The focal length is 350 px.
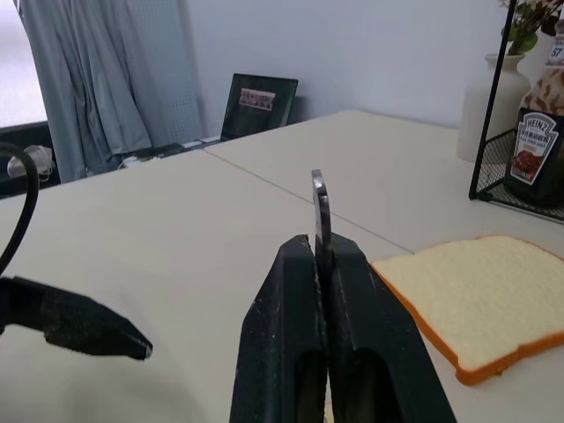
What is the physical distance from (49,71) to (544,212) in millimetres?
1346

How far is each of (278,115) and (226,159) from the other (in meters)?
0.445

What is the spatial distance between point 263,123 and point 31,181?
2.822ft

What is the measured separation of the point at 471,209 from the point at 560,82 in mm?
141

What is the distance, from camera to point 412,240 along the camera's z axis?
1.075ft

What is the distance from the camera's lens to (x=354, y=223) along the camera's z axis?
1.193 ft

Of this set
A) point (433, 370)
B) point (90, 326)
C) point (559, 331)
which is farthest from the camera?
point (559, 331)

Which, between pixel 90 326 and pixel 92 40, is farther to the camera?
pixel 92 40

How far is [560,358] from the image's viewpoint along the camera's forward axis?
0.677 feet

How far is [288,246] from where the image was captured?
84 mm

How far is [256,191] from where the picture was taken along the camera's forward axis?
450 millimetres

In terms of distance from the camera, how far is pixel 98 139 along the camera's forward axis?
1.255 meters

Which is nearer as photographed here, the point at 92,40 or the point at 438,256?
the point at 438,256

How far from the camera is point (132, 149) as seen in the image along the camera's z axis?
128.2 cm

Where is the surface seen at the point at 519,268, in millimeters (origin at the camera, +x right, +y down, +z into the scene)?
(185, 44, 263)

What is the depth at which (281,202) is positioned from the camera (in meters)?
0.419

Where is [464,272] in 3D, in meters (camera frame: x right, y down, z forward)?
(0.143, 0.047, 0.262)

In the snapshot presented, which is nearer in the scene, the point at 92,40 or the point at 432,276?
the point at 432,276

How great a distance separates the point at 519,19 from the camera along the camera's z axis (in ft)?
1.348

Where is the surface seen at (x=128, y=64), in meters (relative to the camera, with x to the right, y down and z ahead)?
(-0.536, -0.527, 1.234)

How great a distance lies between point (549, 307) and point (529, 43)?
363mm

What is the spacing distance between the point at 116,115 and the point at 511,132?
1217 mm

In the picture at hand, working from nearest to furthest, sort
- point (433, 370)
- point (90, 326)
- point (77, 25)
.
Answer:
point (433, 370) < point (90, 326) < point (77, 25)
